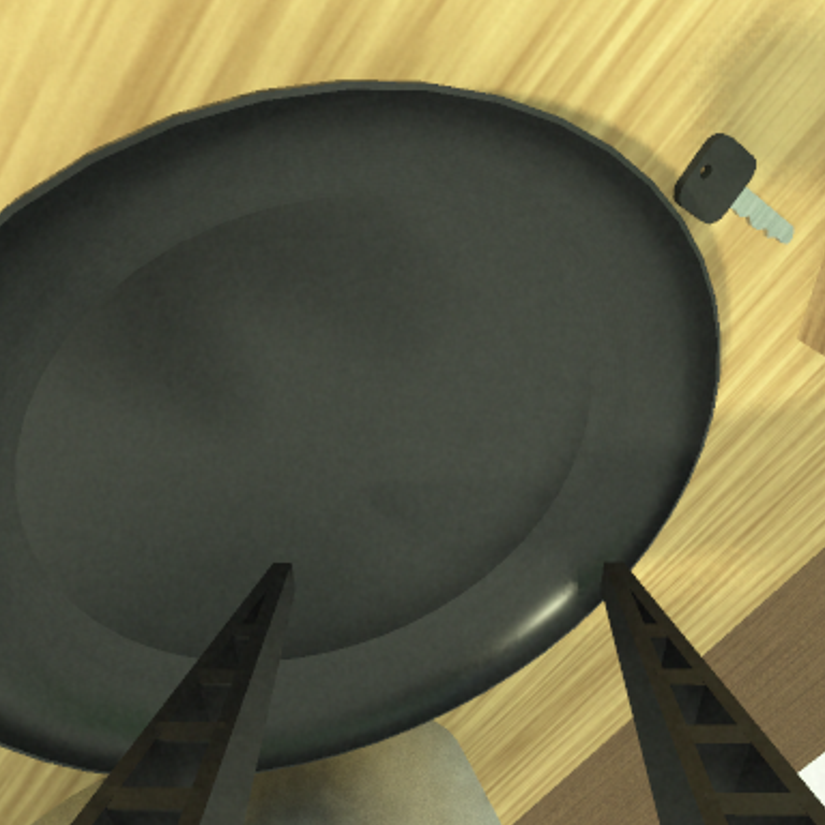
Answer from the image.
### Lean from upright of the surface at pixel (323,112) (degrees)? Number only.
47

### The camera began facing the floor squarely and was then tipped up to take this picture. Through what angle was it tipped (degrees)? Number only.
41

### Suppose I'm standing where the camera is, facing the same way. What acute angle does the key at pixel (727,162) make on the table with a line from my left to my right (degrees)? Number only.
32

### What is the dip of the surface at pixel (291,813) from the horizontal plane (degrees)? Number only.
86

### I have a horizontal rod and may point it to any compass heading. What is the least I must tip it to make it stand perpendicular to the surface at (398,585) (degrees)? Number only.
90

